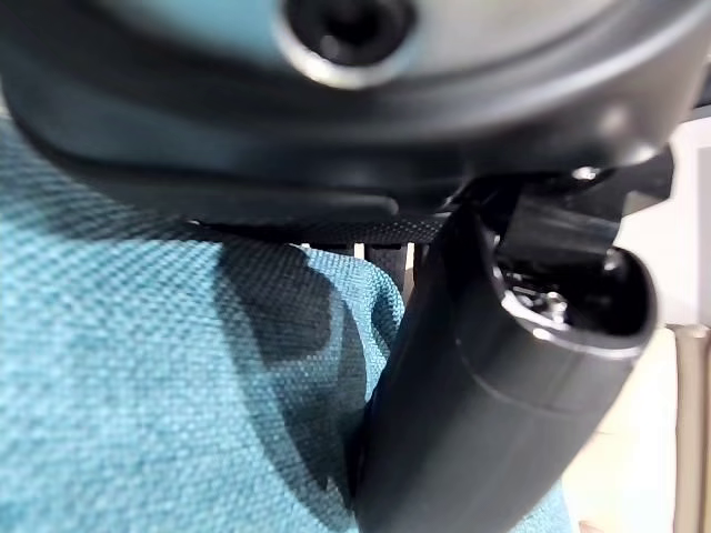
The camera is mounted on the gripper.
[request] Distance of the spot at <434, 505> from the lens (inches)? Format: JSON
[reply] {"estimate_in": 3.0}
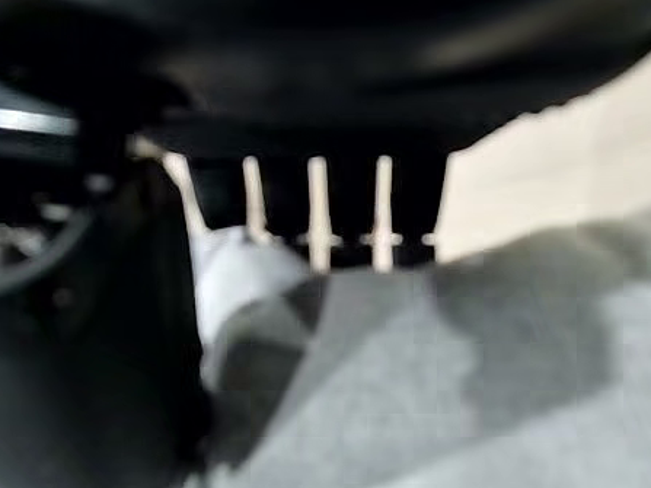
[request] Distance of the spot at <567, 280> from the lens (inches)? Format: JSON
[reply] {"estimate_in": 4.6}
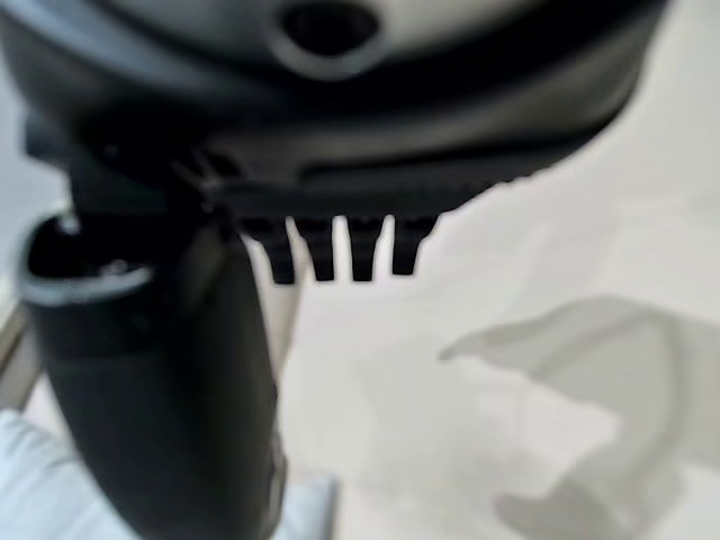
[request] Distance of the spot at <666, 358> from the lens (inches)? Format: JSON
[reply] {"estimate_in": 7.5}
